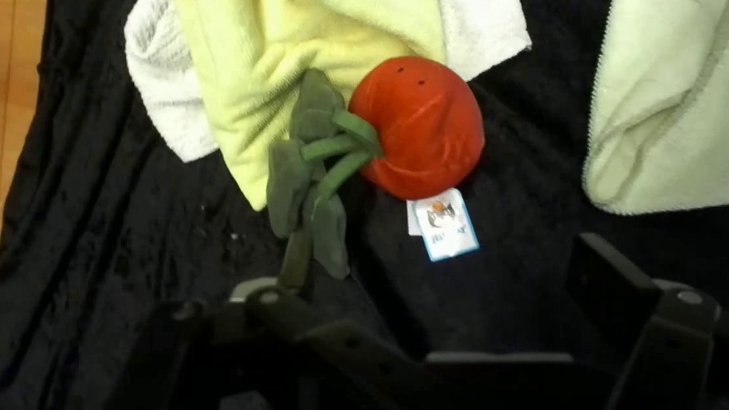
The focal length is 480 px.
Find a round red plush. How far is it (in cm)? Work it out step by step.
Pixel: (419, 129)
Edge pixels: (403, 57), (433, 195)
Span in pixels = √((433 − 403)² + (195 − 57)²) = 141 px
True span ≈ 7.8 cm
Distance = focal length × true span ÷ span in pixels = 480 × 7.8 ÷ 141 = 26.6 cm
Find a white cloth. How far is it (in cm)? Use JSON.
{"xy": [481, 4], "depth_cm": 29.3}
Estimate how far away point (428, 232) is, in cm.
31.6
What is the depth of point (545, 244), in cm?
29.5
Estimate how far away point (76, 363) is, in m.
0.418
